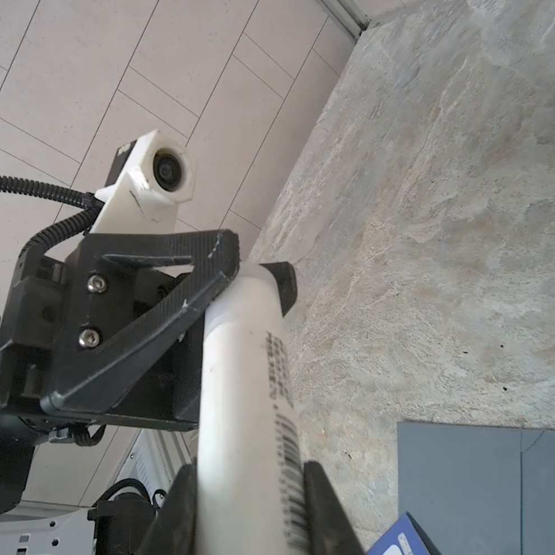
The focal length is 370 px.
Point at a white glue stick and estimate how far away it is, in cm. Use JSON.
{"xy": [250, 540], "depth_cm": 6.9}
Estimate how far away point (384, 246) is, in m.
0.434
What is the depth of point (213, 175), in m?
0.678
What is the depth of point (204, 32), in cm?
60.6
